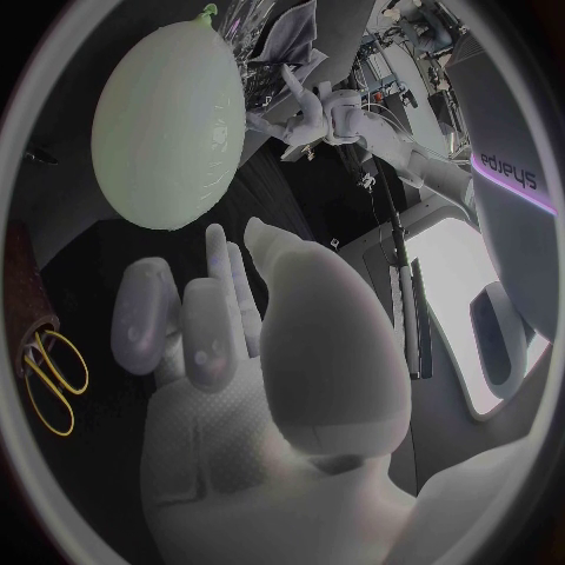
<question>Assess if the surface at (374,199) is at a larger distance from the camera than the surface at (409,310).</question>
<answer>yes</answer>
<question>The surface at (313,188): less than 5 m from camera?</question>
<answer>yes</answer>
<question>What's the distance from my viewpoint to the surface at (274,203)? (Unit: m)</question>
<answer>The depth is 1.82 m.</answer>
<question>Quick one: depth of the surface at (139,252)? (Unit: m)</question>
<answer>Estimated at 0.46 m.</answer>
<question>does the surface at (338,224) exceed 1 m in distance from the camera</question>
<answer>yes</answer>
